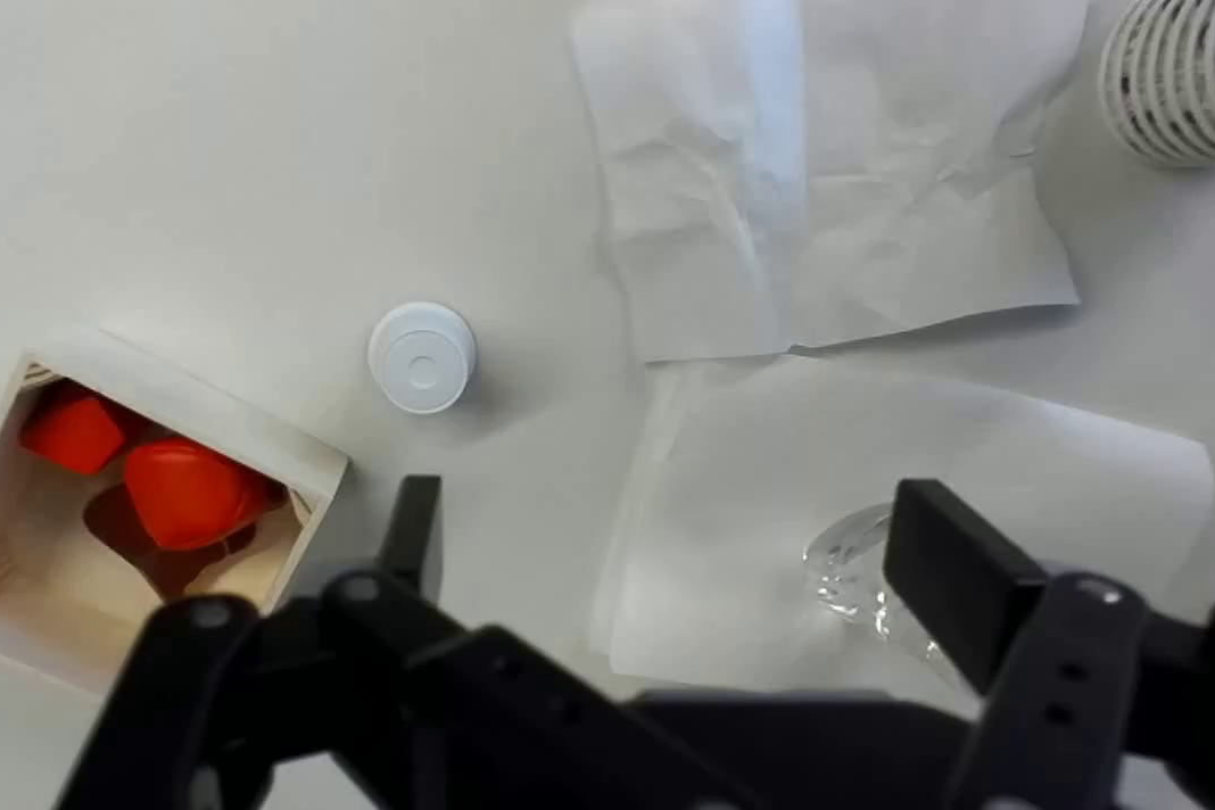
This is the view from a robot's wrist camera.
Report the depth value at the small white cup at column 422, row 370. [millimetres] 350 mm.
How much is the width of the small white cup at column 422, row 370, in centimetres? 4.8 cm.
